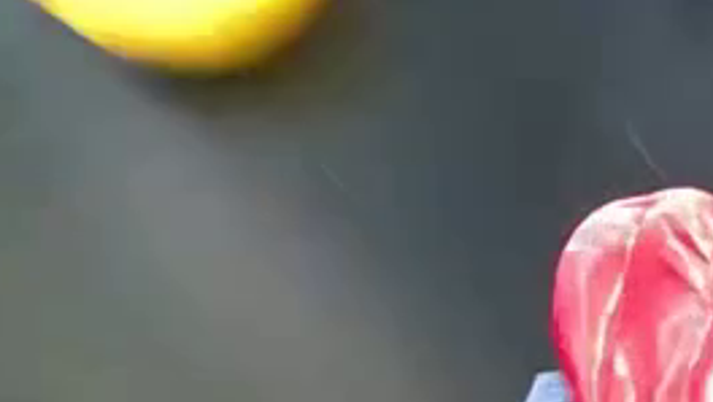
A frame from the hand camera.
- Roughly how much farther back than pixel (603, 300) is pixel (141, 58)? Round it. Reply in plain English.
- 13 cm behind.
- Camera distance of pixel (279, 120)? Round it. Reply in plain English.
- The camera is 23 cm from pixel (279, 120).
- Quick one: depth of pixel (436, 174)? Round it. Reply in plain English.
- 21 cm from the camera.
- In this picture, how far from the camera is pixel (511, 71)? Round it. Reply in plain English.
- Looks like 22 cm.
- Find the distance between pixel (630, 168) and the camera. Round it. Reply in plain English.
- Its depth is about 20 cm.
